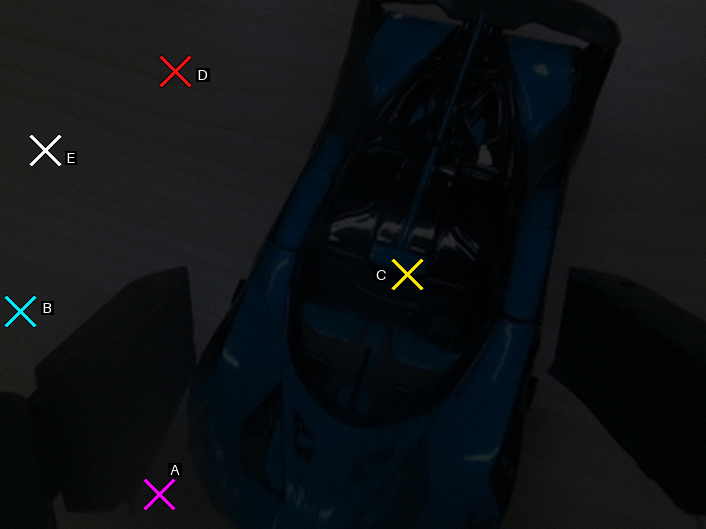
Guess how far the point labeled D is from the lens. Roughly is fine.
The z-distance from the camera to the point labeled D is 16cm.
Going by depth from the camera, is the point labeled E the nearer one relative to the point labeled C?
no
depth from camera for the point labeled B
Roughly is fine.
Seen from the camera, the point labeled B lies at a depth of 13cm.
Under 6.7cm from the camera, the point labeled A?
no
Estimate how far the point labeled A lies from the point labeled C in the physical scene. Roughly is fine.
The distance from the point labeled C to the point labeled A is 8cm.
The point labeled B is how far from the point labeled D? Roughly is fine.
The point labeled D and the point labeled B sit about 9cm from each other.
